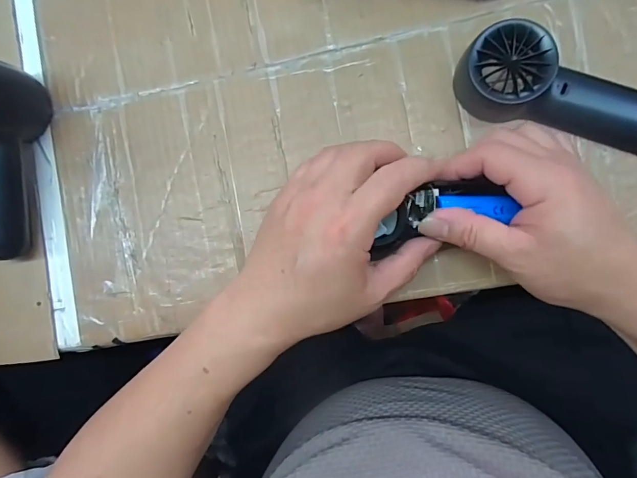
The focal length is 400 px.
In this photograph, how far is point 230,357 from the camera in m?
0.240

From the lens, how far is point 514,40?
0.266 metres

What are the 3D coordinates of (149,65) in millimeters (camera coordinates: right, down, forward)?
(-138, -141, 323)

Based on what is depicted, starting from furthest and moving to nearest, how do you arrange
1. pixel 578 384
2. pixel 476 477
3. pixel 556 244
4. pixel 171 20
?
pixel 578 384 → pixel 171 20 → pixel 476 477 → pixel 556 244

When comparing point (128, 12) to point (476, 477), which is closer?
point (476, 477)

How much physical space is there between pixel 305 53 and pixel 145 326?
9.86 inches

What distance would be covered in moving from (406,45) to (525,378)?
404mm

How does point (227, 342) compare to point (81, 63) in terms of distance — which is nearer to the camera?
point (227, 342)

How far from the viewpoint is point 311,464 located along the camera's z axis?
0.937 ft

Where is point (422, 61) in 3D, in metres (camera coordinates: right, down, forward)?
(0.078, -0.133, 0.302)

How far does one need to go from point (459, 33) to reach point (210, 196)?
225 mm

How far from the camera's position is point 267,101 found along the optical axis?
0.313 meters

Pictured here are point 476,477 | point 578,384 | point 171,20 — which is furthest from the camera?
point 578,384

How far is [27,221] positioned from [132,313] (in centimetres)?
11.3

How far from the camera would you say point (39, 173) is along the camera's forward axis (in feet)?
1.075

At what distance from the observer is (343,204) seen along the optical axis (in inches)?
8.91

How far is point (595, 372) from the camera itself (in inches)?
17.64

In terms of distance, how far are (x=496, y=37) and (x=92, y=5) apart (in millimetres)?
316

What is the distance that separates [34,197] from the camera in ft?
1.065

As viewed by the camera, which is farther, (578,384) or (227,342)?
(578,384)

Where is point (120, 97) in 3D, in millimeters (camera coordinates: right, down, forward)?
(-162, -115, 323)

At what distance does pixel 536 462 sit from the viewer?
267 millimetres

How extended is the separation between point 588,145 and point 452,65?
0.369ft
